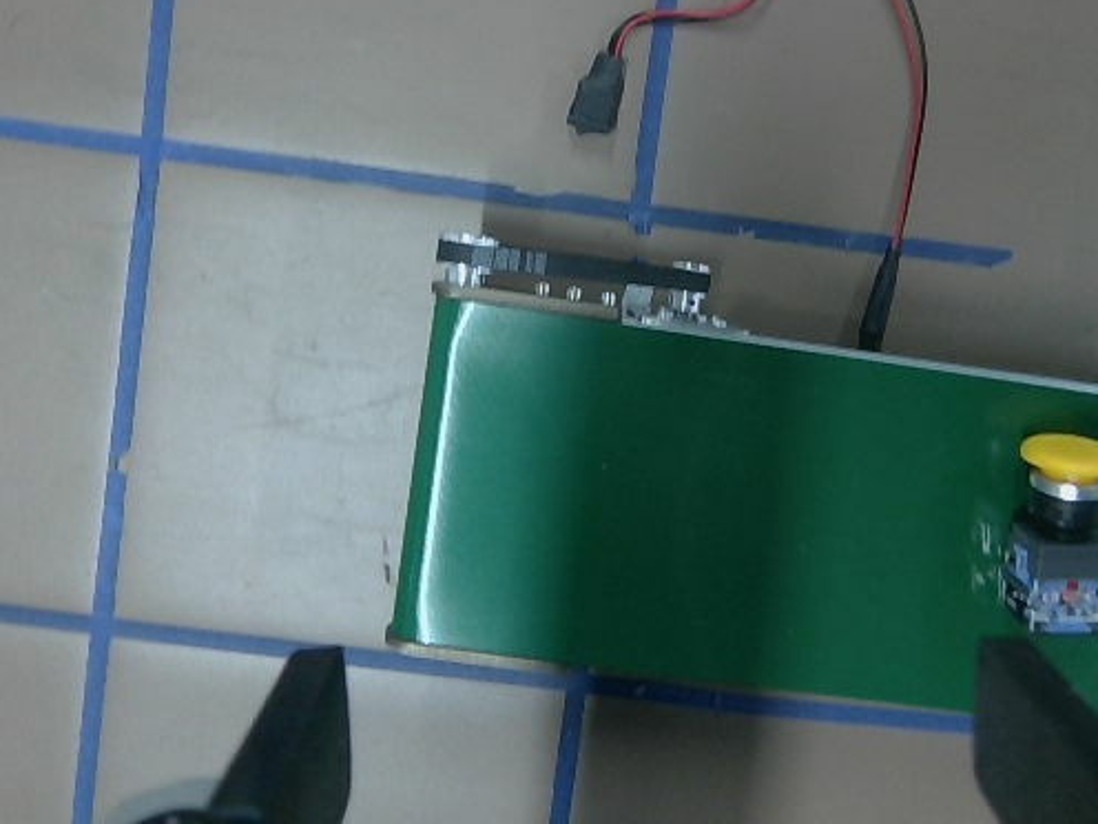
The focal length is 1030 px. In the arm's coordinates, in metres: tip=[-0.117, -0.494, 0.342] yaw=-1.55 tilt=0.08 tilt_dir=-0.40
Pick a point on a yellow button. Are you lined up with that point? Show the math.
Yellow button: at (1070, 459)
Going straight down, the gripper lands at: (585, 409)
Gap right in the picture ≈ 0.201 m
Gap up in the picture ≈ -0.025 m
Picture right, in the arm's axes = (cos(yaw), sin(yaw)) = (cos(-1.55), sin(-1.55)) = (0.021, -1.000)
Picture up, in the arm's axes = (-sin(yaw), cos(yaw)) = (1.000, 0.021)
Move = gap right * picture right + gap up * picture up = 0.201 * (0.021, -1.000) + (-0.025) * (1.000, 0.021) = (-0.021, -0.202) m
Target = tip + move = (-0.117, -0.494) + (-0.021, -0.202) = (-0.138, -0.696) m
Distance to move = sqrt((-0.021)^2 + (-0.202)^2) = 0.203 m
Lined up (within 0.02 m)? 0.203 >= 0.02, so no
